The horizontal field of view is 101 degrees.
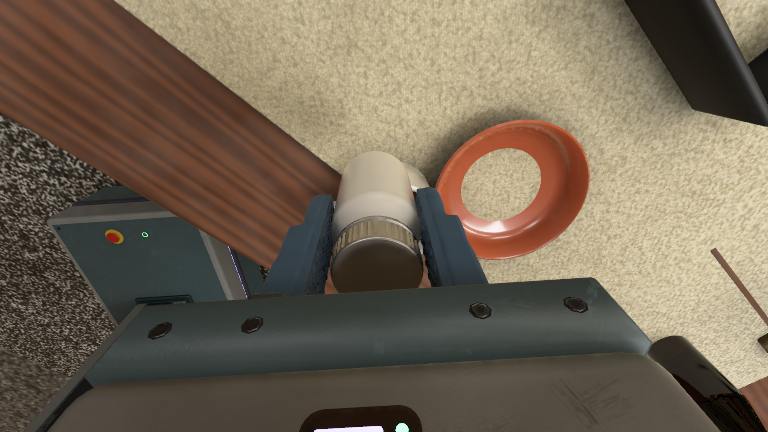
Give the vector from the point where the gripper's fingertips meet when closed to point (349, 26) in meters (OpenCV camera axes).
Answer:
(-0.022, -0.141, 0.079)

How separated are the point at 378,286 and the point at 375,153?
86 mm

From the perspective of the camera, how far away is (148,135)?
11.43 inches

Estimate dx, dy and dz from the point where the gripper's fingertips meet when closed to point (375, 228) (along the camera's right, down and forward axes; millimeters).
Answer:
(1, 9, -47)

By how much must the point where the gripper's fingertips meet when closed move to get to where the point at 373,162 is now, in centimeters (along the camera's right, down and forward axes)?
(-0.1, -2.4, 0.5)

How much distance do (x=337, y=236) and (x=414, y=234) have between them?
0.111 feet

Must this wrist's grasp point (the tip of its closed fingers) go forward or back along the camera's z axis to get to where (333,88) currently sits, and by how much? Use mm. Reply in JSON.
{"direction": "forward", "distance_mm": 101}

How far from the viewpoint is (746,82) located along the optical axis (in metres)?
0.212

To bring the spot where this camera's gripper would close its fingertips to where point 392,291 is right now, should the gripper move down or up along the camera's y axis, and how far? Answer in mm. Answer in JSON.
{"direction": "down", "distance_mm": 22}

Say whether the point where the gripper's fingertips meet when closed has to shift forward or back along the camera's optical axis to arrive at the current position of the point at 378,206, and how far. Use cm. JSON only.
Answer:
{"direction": "back", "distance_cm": 3.1}

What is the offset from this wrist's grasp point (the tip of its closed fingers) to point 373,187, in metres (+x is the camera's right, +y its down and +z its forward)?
(0.000, -0.009, -0.023)

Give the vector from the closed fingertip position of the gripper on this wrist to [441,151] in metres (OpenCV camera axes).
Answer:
(0.057, -0.055, 0.129)

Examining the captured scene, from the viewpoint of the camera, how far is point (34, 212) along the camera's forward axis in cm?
117.3

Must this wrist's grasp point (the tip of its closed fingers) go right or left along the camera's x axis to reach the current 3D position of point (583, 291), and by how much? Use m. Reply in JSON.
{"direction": "right", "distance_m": 0.050}

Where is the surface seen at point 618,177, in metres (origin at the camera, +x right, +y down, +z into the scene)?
(0.228, -0.037, 0.309)

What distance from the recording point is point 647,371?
0.054 metres

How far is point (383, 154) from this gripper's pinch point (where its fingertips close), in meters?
0.037

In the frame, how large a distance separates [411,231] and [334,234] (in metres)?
0.036

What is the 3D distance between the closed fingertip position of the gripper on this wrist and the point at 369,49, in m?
0.154

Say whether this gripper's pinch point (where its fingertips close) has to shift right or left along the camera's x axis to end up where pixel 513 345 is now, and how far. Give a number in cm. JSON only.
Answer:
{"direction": "right", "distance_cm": 2.9}
